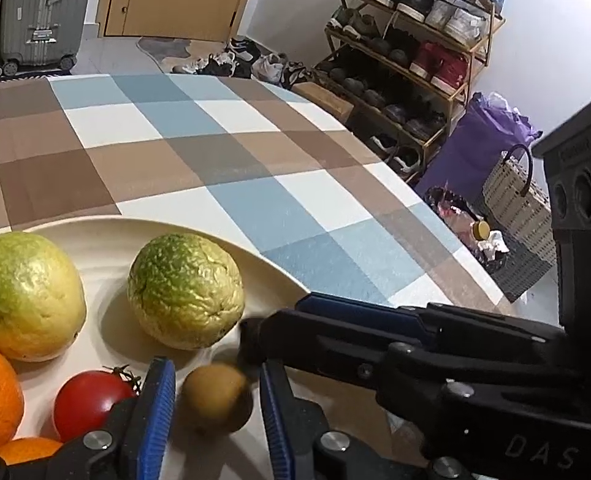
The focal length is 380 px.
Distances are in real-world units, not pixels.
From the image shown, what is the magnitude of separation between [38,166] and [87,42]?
6.494ft

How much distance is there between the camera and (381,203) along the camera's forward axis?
1.124 feet

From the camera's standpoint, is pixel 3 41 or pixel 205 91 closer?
pixel 205 91

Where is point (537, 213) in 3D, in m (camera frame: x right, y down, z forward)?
(0.679, -0.087, 0.886)

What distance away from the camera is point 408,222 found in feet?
1.12

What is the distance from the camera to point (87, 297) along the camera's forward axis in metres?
0.14

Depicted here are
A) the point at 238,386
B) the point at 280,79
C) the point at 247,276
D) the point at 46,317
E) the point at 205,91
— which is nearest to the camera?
the point at 46,317

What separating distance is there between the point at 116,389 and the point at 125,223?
8.1 centimetres

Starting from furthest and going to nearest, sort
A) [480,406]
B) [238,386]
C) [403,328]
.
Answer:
[403,328] > [238,386] > [480,406]

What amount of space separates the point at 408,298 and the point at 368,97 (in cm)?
145.6

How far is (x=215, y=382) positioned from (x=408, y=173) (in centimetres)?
153.4

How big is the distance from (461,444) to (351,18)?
70.43 inches

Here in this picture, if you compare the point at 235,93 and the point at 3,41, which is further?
the point at 3,41

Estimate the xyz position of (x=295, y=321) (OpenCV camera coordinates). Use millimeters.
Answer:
(0, 27, 124)

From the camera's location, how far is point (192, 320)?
4.93 inches

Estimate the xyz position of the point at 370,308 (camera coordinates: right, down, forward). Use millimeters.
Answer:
(31, 26, 148)

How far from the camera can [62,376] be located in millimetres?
118

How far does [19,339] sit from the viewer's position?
0.09m

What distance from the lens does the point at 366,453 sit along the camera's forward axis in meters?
0.07

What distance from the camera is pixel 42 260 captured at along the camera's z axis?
104mm

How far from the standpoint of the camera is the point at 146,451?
0.07 meters

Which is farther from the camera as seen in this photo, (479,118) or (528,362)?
(479,118)

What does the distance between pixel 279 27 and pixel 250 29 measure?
0.29 meters
